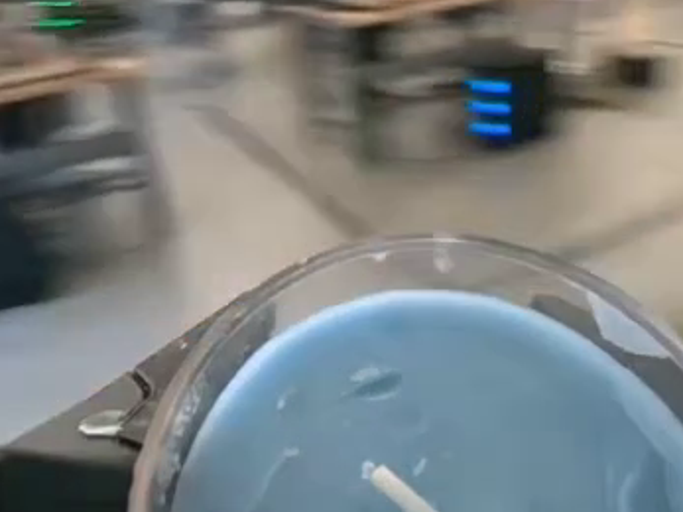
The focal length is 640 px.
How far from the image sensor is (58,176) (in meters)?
2.969

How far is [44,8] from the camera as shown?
296.7 centimetres

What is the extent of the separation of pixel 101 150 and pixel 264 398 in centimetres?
304.9

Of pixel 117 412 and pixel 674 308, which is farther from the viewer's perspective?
pixel 674 308

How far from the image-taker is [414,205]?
3.118 meters

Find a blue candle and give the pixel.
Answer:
[441, 436]

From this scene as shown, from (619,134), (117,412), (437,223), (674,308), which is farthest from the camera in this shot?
(619,134)

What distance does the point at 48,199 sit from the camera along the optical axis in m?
2.914

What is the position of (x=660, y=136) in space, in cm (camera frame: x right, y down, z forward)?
(177.6, -66.5, 350.4)

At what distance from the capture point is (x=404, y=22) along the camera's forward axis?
3248 millimetres

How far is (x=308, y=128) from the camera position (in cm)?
427.5

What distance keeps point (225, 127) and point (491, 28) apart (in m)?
1.928

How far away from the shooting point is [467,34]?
3757mm

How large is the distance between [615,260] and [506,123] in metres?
1.264

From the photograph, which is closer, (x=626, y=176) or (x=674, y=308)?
(x=674, y=308)

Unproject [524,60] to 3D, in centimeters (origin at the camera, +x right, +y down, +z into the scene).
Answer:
(98.2, -105.2, 336.7)

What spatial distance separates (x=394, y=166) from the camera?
3.576 metres

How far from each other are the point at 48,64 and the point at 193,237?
1.007 m
